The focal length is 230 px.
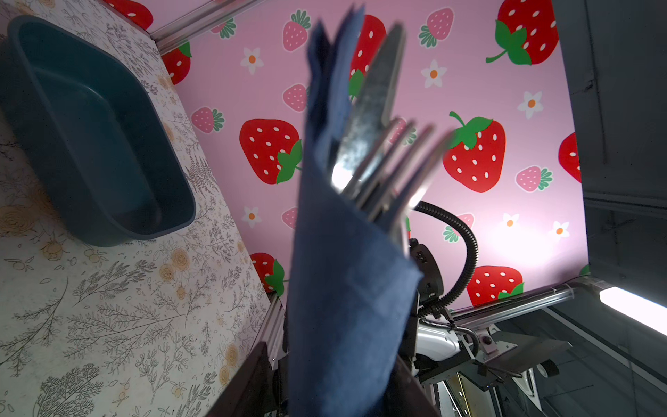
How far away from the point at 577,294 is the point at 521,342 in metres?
0.221

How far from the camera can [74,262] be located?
10.33 inches

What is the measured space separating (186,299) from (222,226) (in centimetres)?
21.7

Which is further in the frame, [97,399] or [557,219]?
[557,219]

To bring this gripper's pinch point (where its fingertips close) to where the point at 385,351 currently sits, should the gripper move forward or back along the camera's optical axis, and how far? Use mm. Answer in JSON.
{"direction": "back", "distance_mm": 35}

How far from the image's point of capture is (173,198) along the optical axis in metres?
0.392

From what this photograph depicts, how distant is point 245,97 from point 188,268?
1.501 ft

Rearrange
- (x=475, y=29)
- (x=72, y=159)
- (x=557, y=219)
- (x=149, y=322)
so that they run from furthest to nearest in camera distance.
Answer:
(x=557, y=219) → (x=475, y=29) → (x=149, y=322) → (x=72, y=159)

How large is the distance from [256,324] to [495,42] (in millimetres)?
880

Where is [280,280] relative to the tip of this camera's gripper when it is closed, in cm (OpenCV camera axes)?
(-14.1, 13.3, 65.6)

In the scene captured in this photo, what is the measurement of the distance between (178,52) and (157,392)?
0.739 metres

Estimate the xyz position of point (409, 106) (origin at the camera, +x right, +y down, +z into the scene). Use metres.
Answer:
(0.226, -0.280, 0.620)

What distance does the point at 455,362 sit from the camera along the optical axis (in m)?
0.401

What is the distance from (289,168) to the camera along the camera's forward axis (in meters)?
0.674

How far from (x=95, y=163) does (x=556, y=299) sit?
1.114m

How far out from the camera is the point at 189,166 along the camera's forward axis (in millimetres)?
536

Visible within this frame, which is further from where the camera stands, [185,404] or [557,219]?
[557,219]

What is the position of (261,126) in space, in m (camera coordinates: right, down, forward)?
(-0.176, -0.245, 0.657)

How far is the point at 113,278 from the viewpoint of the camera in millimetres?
296

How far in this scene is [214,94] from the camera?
651 millimetres

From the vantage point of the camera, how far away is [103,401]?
24.5 cm

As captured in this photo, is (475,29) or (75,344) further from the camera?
(475,29)

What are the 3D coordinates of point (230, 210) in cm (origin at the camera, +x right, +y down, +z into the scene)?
(-28.5, -2.5, 71.2)

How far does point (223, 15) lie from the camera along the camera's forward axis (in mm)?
599

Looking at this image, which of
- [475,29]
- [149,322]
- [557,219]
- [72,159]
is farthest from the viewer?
[557,219]

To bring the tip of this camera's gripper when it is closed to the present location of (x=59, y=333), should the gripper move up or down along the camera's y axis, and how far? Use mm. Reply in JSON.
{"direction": "down", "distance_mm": 54}

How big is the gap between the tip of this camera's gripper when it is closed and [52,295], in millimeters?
308
